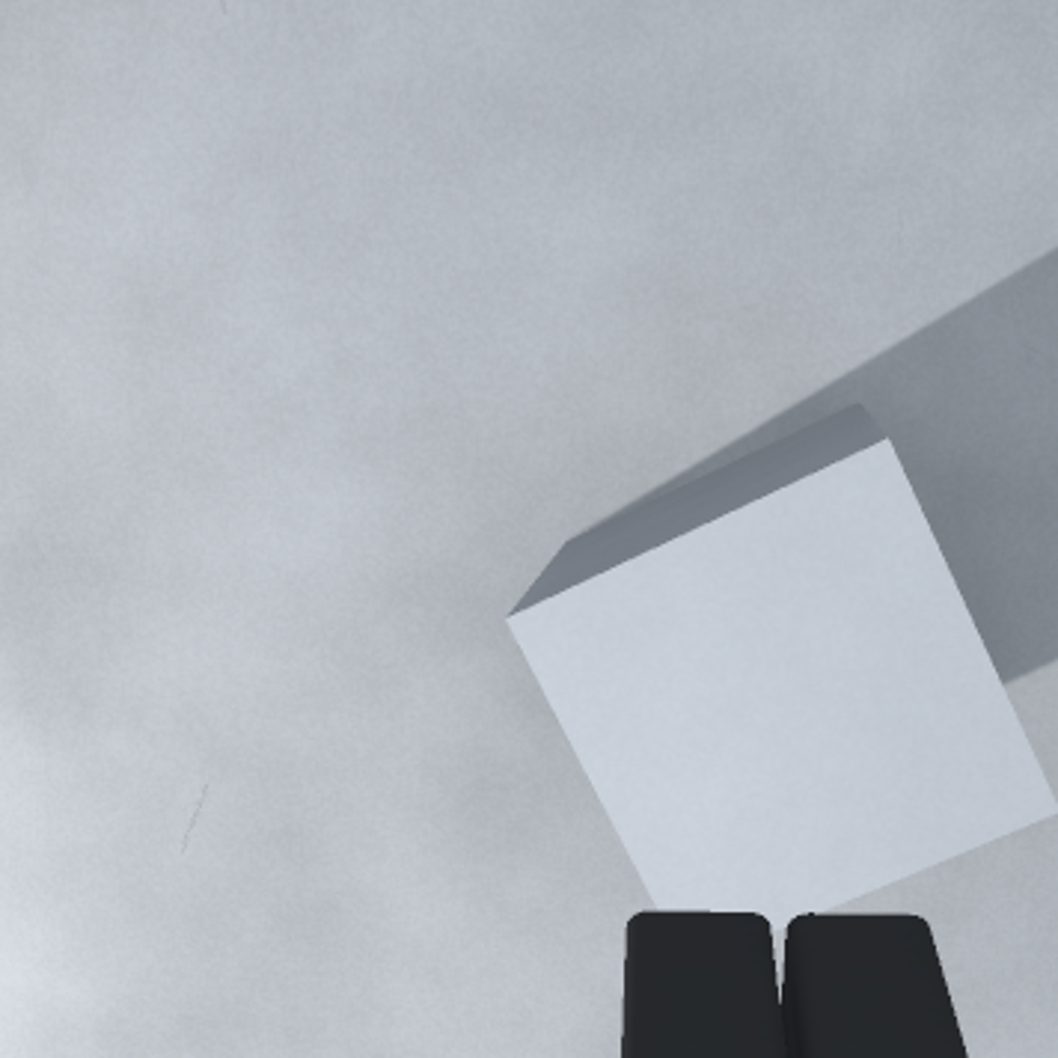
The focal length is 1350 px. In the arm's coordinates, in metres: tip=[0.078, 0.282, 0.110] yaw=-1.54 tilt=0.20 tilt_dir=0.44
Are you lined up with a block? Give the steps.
Block: pixel (780, 682)
Spot straight below the gripper: (770, 788)
Gap right in the picture ≈ 0.000 m
Gap up in the picture ≈ 0.012 m
Picture right, in the arm's axes = (cos(yaw), sin(yaw)) = (cos(-1.54), sin(-1.54)) = (0.031, -1.000)
Picture up, in the arm's axes = (-sin(yaw), cos(yaw)) = (1.000, 0.031)
Move = gap right × picture right + gap up × picture up = 0.000 × (0.031, -1.000) + 0.012 × (1.000, 0.031) = (0.012, 0.000) m
New position = tip + move = (0.078, 0.282) + (0.012, 0.000) = (0.090, 0.282) m
Distance to move = √(0.012² + 0.000²) = 0.012 m
Lined up (within 0.02 m)? 0.012 < 0.02, so yes
